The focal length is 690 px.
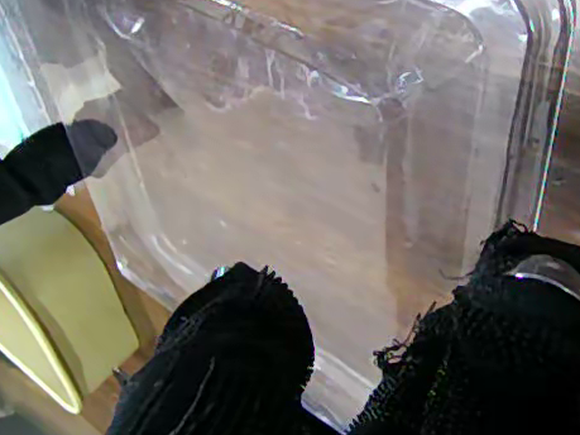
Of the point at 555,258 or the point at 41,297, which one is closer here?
the point at 555,258

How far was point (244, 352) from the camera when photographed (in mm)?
112

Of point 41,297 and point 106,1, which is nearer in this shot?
point 106,1

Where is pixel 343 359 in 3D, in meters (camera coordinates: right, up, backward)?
(0.022, -0.056, -0.279)

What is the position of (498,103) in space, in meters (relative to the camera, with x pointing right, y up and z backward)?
(0.039, 0.022, -0.126)

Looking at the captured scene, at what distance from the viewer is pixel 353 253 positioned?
22.8 centimetres

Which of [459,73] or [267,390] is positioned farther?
[459,73]

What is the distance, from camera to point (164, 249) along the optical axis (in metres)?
0.30

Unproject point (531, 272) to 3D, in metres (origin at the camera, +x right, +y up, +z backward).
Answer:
(0.036, -0.008, -0.098)

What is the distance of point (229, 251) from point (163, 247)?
0.05m

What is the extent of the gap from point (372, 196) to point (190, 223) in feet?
0.31

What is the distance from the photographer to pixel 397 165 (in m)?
0.16

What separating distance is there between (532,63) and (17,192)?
0.584ft

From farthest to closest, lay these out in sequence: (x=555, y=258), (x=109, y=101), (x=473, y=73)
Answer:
(x=109, y=101) > (x=473, y=73) > (x=555, y=258)

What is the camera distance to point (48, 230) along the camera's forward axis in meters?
0.37

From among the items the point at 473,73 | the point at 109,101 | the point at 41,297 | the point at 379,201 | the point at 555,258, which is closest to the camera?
the point at 555,258

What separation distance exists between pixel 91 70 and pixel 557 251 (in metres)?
0.19

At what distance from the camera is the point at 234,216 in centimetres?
25.1

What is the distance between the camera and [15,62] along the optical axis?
0.958ft

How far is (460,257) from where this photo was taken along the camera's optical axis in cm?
17.1

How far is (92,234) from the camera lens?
0.36 metres

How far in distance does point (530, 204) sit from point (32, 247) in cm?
28.4

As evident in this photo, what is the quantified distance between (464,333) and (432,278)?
104mm
